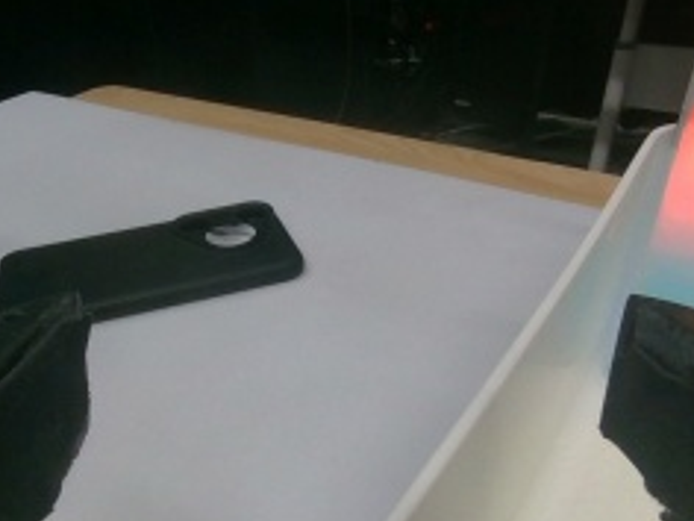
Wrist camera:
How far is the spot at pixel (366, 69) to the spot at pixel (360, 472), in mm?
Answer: About 1504 millimetres.
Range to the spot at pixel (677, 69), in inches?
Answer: About 61.3 inches.
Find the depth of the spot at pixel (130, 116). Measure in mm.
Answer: About 569 millimetres.
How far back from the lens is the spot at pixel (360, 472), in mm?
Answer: About 237 millimetres.
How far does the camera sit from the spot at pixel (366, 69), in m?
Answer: About 1.635 metres.
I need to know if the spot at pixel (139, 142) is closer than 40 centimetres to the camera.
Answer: No.
